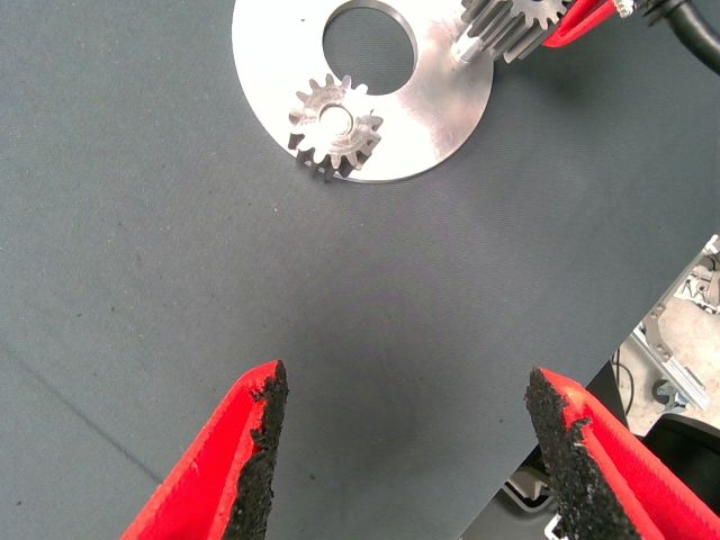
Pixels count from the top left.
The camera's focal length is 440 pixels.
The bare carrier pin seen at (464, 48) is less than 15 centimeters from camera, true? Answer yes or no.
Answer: no
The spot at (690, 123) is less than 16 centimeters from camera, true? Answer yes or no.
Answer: no
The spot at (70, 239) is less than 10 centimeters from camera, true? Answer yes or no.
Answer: no
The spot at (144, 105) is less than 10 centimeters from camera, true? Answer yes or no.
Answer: no
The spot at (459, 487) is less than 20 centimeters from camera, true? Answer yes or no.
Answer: no
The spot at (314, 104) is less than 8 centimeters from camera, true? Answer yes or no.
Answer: no
